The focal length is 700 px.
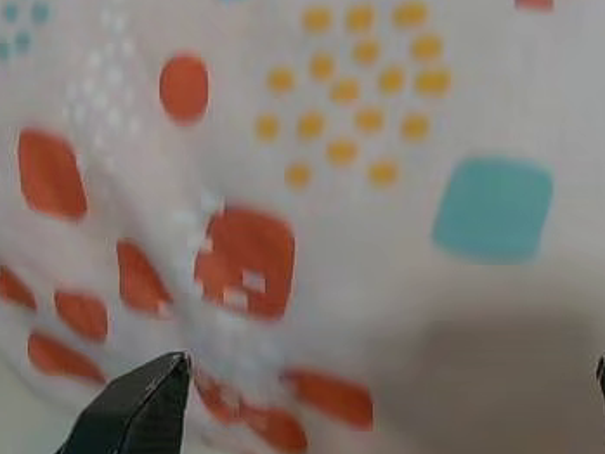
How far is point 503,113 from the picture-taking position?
0.565 feet

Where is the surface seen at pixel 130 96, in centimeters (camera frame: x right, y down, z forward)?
(-5.3, -4.0, 22.6)

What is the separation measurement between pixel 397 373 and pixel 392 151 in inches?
2.32

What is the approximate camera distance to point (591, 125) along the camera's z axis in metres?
0.163

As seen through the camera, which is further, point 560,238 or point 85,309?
point 85,309

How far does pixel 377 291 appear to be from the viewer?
0.184 m

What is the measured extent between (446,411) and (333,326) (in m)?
0.038

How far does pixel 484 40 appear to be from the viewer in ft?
0.585

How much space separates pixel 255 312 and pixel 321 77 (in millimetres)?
70

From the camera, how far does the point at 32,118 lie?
0.243m

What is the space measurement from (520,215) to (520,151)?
1.6cm

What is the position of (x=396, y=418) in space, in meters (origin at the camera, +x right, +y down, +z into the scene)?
(0.026, 0.054, 0.192)

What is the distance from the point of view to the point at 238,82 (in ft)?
0.685

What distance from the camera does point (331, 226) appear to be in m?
0.191

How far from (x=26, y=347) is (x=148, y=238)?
0.332ft

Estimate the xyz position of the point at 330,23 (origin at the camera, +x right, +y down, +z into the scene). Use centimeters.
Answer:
(0.8, -5.6, 19.8)

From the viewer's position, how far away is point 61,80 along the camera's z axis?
0.779 ft

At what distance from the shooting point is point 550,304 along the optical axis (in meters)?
0.161

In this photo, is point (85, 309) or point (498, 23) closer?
point (498, 23)

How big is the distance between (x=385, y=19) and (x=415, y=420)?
109 mm
